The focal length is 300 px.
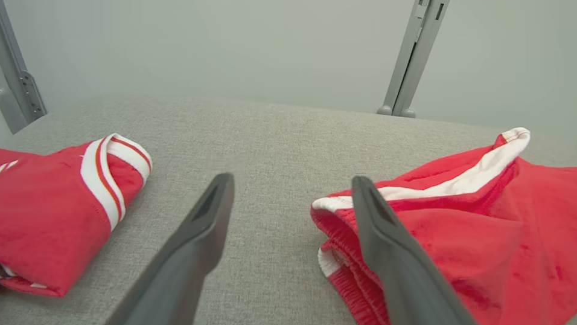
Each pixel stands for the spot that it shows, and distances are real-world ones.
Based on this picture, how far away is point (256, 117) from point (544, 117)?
2.814 feet

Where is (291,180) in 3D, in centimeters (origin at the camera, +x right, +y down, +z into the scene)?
(0.3, 1.7, 28.4)

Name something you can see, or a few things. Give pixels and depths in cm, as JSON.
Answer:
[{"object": "shorts", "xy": [500, 246], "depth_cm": 17.2}]

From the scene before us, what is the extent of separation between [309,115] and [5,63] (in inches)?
31.82

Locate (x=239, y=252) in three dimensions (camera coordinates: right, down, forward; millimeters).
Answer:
(-35, 66, 214)

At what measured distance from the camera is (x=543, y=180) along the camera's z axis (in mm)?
277

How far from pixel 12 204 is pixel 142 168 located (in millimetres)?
88

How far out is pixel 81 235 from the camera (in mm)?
174

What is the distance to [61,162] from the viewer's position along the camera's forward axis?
0.221 m

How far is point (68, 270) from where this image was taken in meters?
0.158

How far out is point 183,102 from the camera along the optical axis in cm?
41.7

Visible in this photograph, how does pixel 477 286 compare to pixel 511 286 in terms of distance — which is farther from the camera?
pixel 511 286

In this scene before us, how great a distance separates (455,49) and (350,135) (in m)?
0.529

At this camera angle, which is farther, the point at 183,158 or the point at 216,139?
the point at 216,139

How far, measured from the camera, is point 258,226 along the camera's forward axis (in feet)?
0.768

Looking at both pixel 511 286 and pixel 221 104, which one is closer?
pixel 511 286

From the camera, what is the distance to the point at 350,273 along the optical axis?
0.198 meters

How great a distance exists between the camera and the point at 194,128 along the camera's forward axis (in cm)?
34.9
